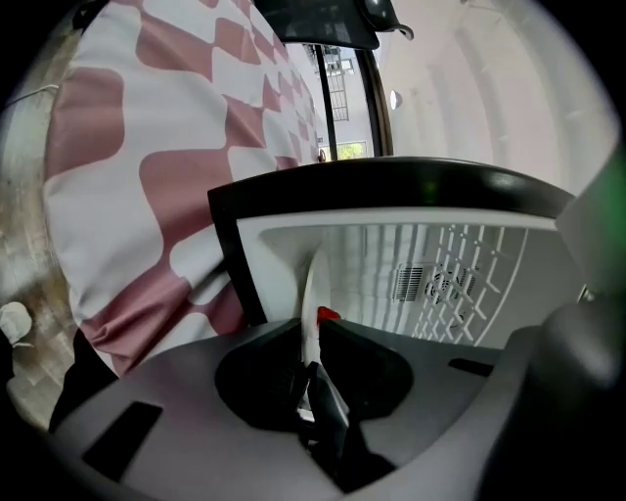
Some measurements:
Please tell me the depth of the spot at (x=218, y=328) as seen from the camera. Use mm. 106 mm
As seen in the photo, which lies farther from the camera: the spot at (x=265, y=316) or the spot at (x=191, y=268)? the spot at (x=265, y=316)
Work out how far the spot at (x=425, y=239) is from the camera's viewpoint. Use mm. 237 mm
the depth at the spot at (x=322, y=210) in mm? 67 mm
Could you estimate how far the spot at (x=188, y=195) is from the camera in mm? 87 mm
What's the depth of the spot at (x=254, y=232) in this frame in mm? 83 mm
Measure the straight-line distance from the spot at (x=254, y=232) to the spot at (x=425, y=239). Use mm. 290 mm
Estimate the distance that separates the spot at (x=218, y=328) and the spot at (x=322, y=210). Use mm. 127 mm
